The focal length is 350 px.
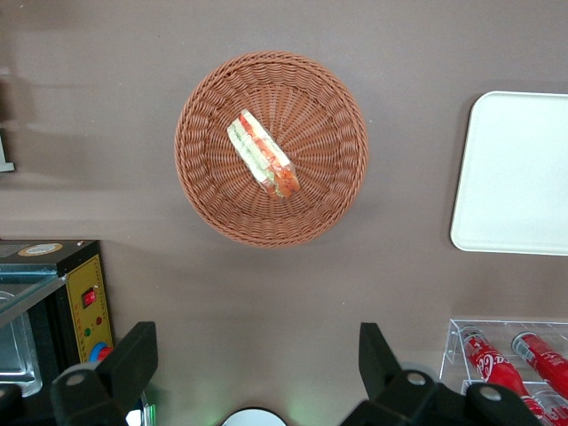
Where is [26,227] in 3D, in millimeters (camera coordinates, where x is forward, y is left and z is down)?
(615, 468, 18)

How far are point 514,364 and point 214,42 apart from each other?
0.79 metres

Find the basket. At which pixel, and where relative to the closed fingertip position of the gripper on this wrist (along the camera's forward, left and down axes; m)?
[209, 200], offset (0.396, 0.114, -0.081)

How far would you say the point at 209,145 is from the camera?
56.1cm

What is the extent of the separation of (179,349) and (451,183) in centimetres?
58.9

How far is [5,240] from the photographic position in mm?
622

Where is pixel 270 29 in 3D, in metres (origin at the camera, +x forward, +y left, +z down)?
(0.527, 0.025, -0.289)

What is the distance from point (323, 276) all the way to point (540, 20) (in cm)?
52.2

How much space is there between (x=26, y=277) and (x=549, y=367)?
822 mm

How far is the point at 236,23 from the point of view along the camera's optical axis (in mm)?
525

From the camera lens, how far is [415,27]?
522mm

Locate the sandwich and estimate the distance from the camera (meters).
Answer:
[261, 154], 0.470 meters

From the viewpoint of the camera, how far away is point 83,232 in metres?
0.62

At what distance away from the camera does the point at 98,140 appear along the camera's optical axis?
0.57 meters

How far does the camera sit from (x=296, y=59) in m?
0.49

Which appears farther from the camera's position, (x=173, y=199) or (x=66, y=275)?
(x=173, y=199)

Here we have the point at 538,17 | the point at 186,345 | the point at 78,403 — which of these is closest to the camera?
the point at 78,403

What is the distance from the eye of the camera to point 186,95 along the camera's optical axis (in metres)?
0.55
